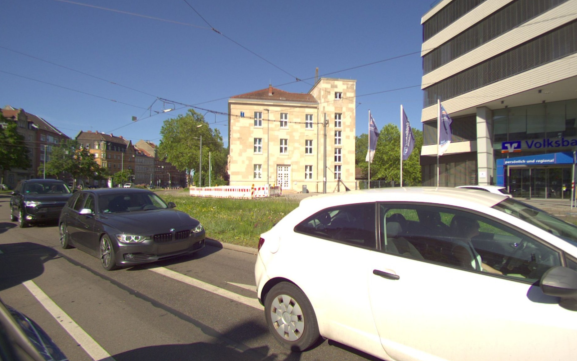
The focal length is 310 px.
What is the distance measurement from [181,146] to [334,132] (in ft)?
120

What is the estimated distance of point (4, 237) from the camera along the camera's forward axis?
28.7 ft

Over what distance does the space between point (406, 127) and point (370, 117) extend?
2906mm

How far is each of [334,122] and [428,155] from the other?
13130 millimetres

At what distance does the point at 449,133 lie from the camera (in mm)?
20742

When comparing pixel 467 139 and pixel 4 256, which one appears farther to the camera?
pixel 467 139

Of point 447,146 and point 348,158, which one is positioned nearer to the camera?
point 447,146

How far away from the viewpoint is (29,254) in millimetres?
6648

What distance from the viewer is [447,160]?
115 feet

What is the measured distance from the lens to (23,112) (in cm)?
7774

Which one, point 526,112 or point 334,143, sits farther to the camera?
point 334,143

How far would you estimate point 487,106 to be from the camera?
28.7 metres

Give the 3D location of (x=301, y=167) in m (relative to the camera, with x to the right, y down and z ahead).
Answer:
(1.85, -1.72, 43.22)

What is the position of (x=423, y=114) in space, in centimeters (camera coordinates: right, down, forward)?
(1515, -720, 3516)

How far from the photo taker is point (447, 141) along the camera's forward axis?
20526 millimetres

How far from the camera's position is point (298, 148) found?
43.2 metres

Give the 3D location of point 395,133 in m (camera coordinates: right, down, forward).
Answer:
(23.04, -9.81, 66.94)

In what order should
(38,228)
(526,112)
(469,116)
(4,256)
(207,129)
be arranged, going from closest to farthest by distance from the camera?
(4,256)
(38,228)
(526,112)
(469,116)
(207,129)

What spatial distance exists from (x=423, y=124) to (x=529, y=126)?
31.6 ft

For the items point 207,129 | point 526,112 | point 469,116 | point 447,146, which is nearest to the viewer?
point 447,146

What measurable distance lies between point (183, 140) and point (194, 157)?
31.9ft

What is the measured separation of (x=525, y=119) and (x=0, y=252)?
36.0m

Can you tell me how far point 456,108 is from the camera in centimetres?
3052
